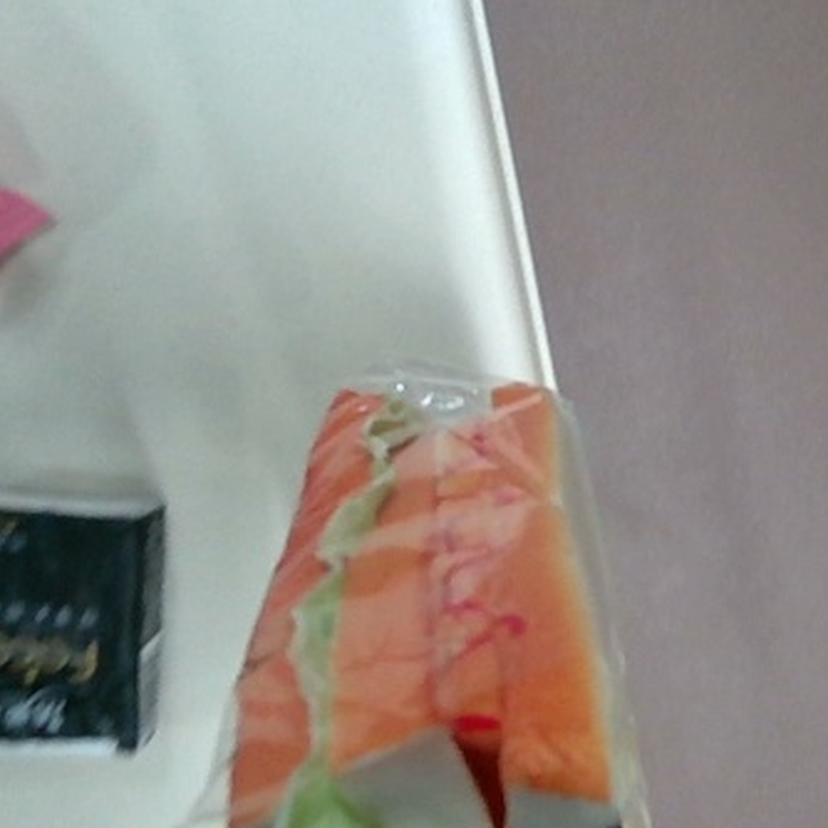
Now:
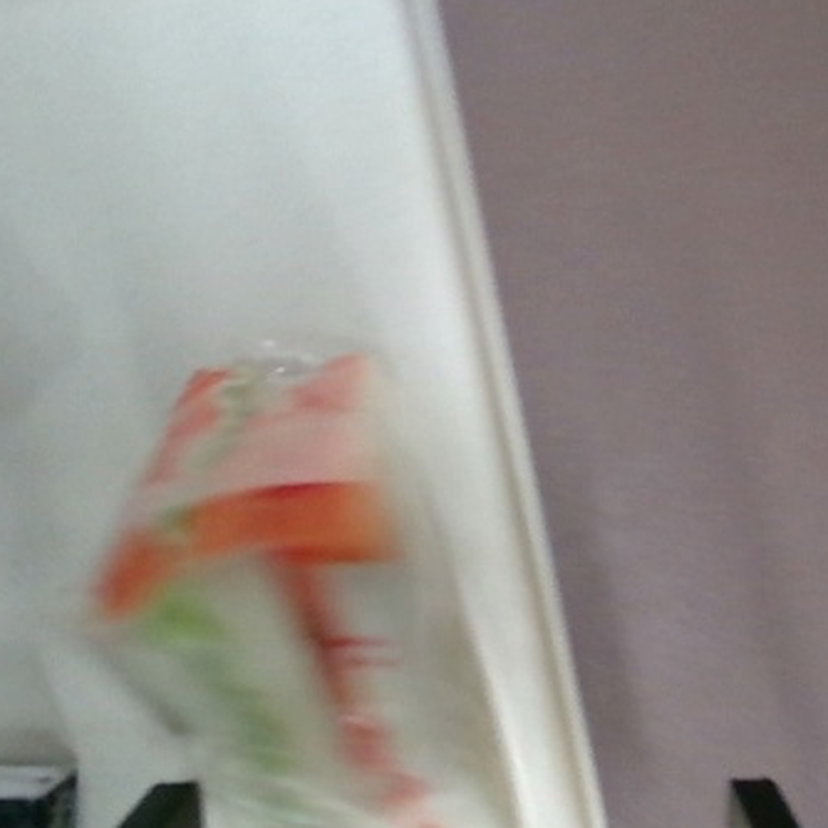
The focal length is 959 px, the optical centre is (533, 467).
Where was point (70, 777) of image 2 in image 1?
[160, 509]
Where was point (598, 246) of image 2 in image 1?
[598, 75]
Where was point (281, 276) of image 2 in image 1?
[325, 97]
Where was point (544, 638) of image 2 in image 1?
hidden
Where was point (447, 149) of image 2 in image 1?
out of view
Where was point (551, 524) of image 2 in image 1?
[551, 316]
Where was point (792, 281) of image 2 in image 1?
[766, 109]
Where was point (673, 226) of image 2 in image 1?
[663, 58]
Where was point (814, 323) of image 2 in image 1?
[784, 148]
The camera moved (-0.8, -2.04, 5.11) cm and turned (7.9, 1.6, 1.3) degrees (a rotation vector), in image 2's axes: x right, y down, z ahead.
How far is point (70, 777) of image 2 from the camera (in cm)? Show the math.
Same point in image 1: (160, 509)
Lens distortion: small
With the camera's turn undone = (160, 509) rotated by (-7.9, -1.6, -1.3) degrees = (125, 653)
Shift in y = 653 - 777 = -124 px
Pixels from centre = 653 - 467 = 186 px
Depth = (focal length · move down - pixels from centre · move ahead) / shift = (959 · (-2.04) - 186 · 5.11) / (-124) = (-1956.36 - 950.46) / (-124) = -2906.82 / (-124) = 23.4 cm
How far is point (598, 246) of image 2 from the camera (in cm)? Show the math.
Same point in image 1: (598, 75)
Lens distortion: small
With the camera's turn undone = (598, 75) rotated by (-7.9, -1.6, -1.3) degrees = (562, 221)
Shift in x = 562 - 598 = -36 px
Pixels from centre = 562 - 533 = 29 px
Depth = (focal length · move right - pixels from centre · move ahead) / shift = (959 · (-0.8) - 29 · 5.11) / (-36) = (-767.2 - 148.19) / (-36) = -915.39 / (-36) = 25.4 cm
